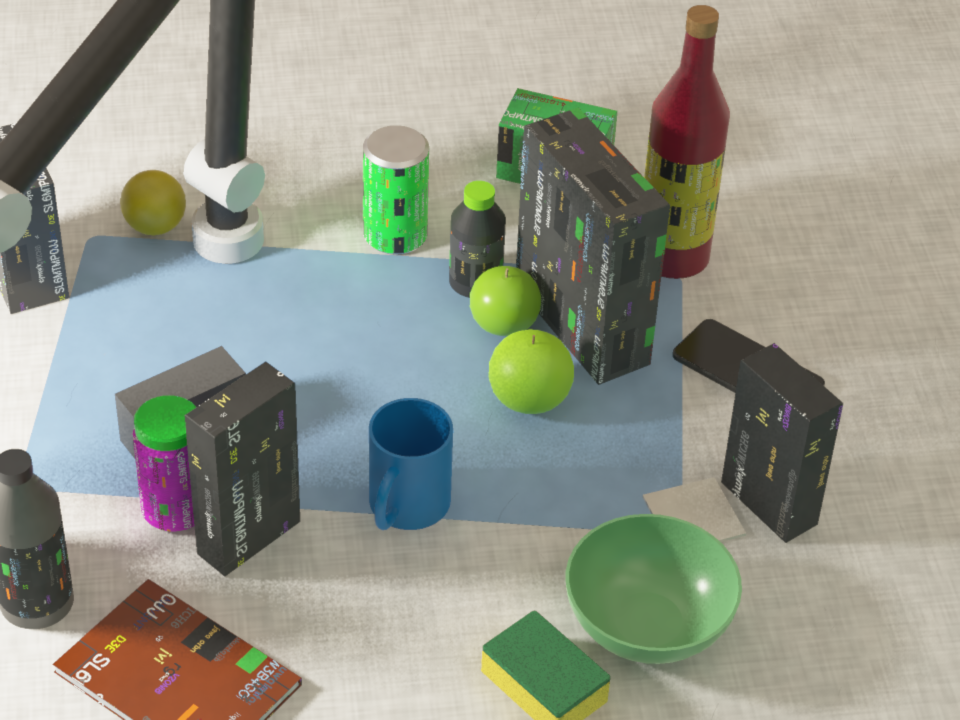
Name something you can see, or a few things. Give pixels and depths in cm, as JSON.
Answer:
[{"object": "bowl", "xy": [653, 587], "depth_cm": 197.4}, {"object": "book", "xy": [173, 664], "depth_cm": 188.9}]

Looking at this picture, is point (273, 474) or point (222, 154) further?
point (222, 154)

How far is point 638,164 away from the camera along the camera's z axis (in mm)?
2395

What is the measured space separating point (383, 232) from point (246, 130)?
0.586ft

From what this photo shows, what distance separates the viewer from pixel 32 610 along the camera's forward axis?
6.255 feet

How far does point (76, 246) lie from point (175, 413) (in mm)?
396

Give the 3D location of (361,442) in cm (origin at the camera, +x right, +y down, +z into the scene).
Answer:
(-11.1, 7.7, 209.3)

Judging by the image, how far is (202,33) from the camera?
253.4 cm

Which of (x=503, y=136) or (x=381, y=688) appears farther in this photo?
(x=503, y=136)

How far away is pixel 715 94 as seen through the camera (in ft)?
6.991

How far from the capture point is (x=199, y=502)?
6.330 ft

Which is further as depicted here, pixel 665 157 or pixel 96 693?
pixel 665 157

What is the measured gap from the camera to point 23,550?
1851 mm

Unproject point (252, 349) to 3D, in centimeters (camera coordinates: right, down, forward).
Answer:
(-22.2, -1.0, 217.6)

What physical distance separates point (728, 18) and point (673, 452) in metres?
0.697

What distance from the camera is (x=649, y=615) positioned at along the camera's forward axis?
1.952 m

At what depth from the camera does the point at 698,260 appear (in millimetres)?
2260

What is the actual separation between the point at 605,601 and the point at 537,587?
2.46 inches
